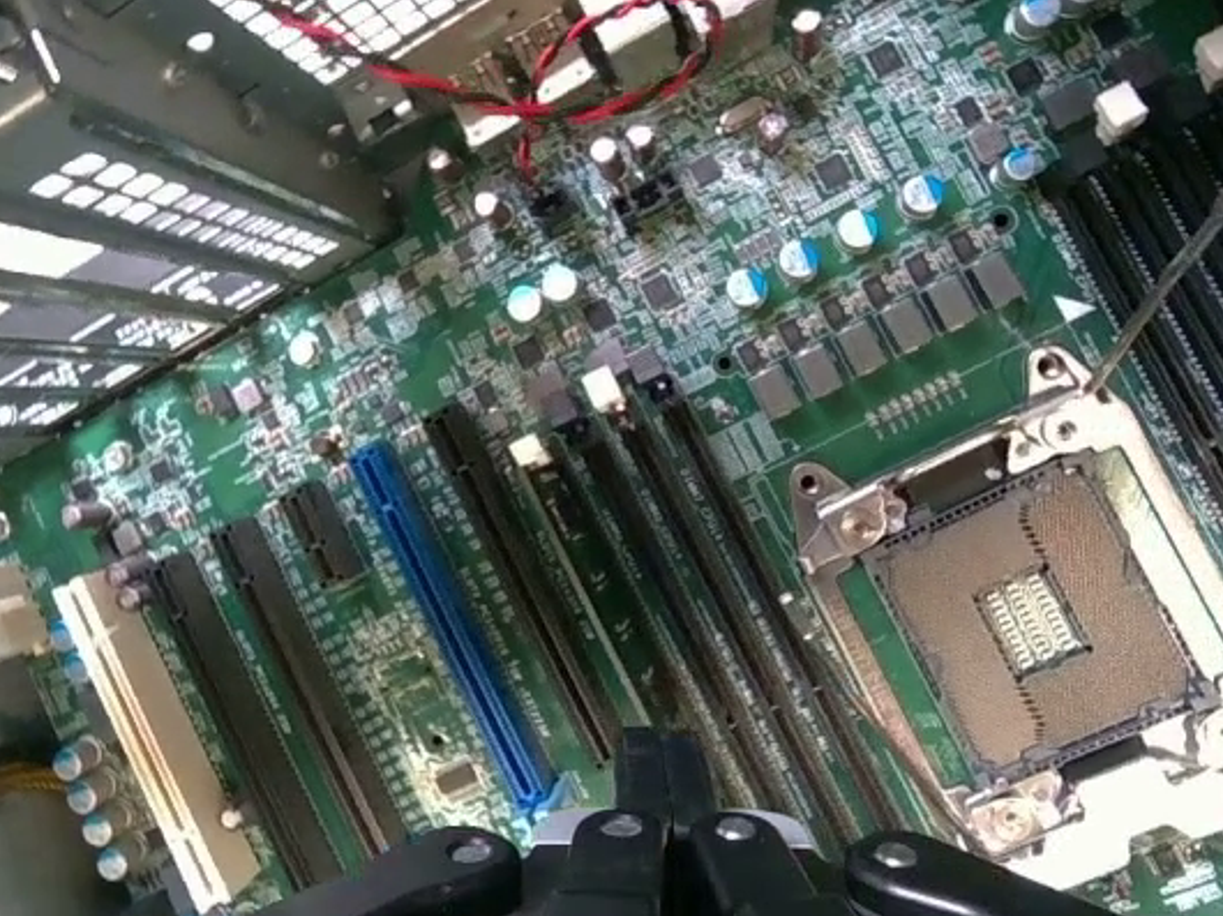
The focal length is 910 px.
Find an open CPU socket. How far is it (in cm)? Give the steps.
Pixel: (1037, 610)
Edge pixels: (955, 445), (1144, 843)
Span in the image = sqrt((1144 - 955)^2 + (843 - 445)^2) = 441 px
True span: about 9.1 cm
Distance from the camera = focal length * true span / span in the image = 910 * 9.1 / 441 = 18.8 cm
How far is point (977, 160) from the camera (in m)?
0.20
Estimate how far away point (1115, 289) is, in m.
0.19
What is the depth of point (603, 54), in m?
0.19
